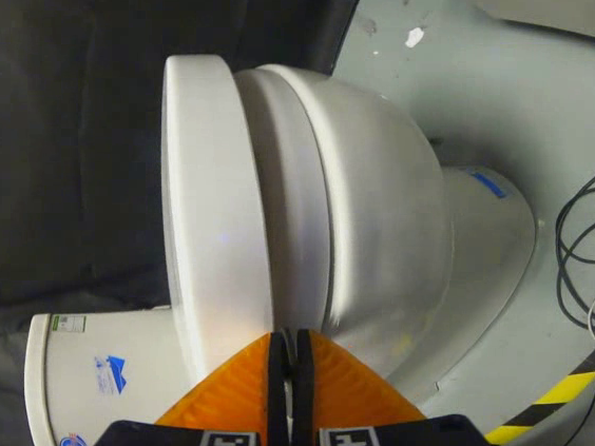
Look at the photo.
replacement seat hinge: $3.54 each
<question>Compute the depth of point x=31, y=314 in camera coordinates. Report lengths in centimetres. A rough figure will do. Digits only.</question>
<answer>103</answer>
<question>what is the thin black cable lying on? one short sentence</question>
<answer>the black cable is lying on the floor.</answer>
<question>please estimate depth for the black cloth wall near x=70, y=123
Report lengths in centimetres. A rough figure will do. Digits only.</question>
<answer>79</answer>
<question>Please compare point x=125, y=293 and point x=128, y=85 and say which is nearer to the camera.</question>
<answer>point x=128, y=85</answer>
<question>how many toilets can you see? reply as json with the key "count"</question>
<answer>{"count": 1}</answer>
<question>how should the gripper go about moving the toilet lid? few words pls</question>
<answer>hold its free edge, swing it gently</answer>
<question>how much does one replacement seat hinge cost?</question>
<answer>$3.54</answer>
